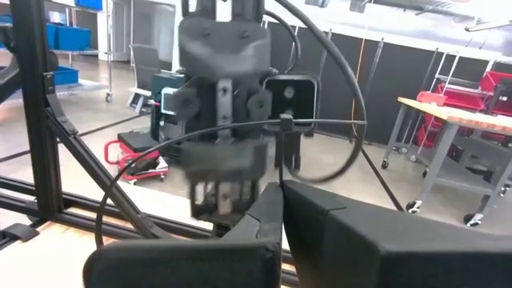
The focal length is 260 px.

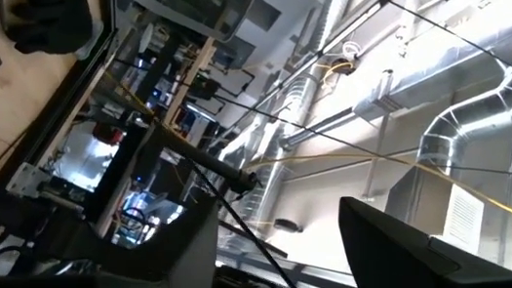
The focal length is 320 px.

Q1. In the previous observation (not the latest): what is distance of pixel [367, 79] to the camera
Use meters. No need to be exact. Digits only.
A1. 4.0

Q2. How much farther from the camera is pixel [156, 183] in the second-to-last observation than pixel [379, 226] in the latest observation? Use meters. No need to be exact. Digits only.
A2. 2.2

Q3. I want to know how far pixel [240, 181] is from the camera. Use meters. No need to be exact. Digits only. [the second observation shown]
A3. 1.2

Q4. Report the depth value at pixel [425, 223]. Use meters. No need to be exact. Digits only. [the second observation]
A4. 2.0

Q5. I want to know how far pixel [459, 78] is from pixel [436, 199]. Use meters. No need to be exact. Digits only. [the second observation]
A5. 1.6

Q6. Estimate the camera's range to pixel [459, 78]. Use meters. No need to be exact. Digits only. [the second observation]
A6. 3.0

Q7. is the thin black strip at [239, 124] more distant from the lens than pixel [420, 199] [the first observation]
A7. no

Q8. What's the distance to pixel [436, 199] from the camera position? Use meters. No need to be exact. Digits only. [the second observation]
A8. 2.0

